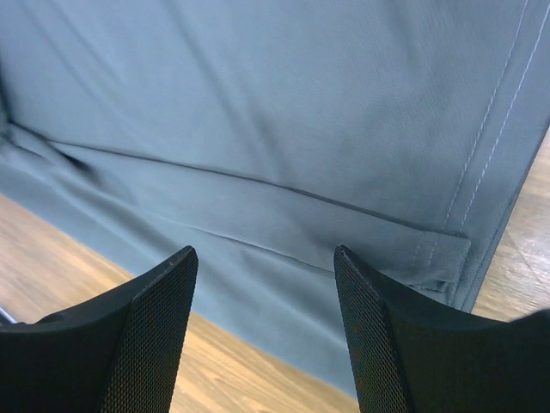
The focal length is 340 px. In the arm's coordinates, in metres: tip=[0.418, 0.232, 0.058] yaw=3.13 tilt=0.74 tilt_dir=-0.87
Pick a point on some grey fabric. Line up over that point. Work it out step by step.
Grey fabric: pixel (260, 133)
Going straight down, the gripper lands at: (302, 224)
Gap right in the image ≈ -0.025 m
Gap up in the image ≈ 0.047 m
Image right, in the arm's axes = (cos(yaw), sin(yaw)) = (cos(3.13), sin(3.13)) = (-1.000, 0.012)
Image up, in the arm's axes = (-sin(yaw), cos(yaw)) = (-0.012, -1.000)
Move = gap right × image right + gap up × image up = -0.025 × (-1.000, 0.012) + 0.047 × (-0.012, -1.000) = (0.024, -0.047) m
New position = tip + move = (0.418, 0.232) + (0.024, -0.047) = (0.442, 0.185) m
Distance to move = √(0.024² + (-0.047)²) = 0.053 m
Lined up before moving (within 0.02 m)? 0.053 ≥ 0.02, so no
